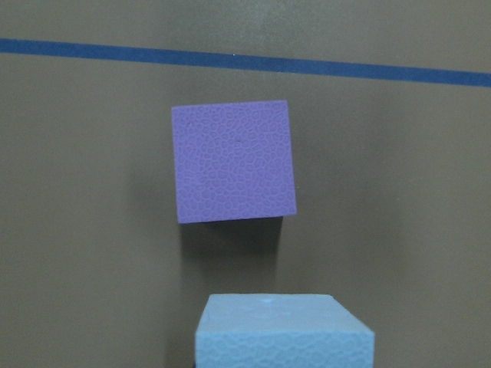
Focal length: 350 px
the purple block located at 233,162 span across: 6.0 cm
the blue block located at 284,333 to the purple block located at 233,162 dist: 8.8 cm
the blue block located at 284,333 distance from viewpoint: 12.1 cm
